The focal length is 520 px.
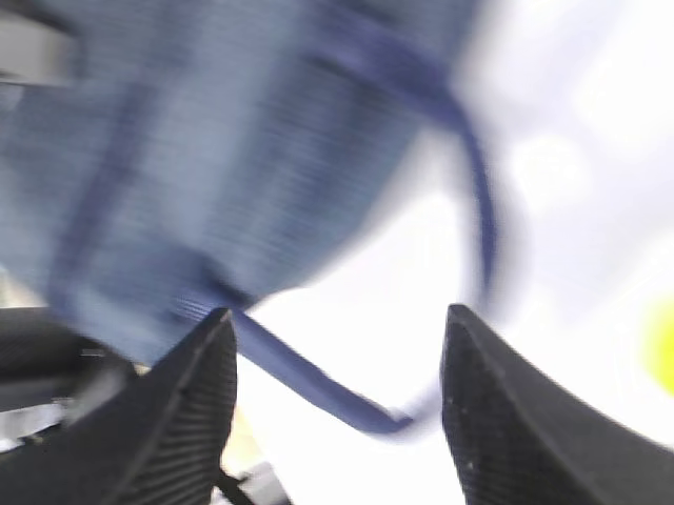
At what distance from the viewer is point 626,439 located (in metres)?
0.070

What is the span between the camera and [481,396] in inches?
3.52

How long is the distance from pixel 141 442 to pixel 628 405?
0.240 meters

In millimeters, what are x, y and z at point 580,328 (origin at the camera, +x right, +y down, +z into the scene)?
(119, 47, 257)

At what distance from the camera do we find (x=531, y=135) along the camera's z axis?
0.285 metres

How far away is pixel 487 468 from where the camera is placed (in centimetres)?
8.7

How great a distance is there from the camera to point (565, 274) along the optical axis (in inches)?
10.42

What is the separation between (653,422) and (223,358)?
0.214m

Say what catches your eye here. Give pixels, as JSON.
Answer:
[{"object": "bag handle", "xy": [315, 385]}]

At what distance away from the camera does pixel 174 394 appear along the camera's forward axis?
8.1cm

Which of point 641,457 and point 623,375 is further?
point 623,375

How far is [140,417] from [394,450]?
322 mm

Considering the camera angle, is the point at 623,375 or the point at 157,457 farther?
the point at 623,375

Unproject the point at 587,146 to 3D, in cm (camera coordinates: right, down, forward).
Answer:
(12.5, -4.4, 26.2)

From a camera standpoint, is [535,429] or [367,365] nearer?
[535,429]

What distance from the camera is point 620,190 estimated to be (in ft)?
0.809

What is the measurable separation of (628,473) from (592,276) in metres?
0.213

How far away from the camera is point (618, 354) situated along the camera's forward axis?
243 millimetres
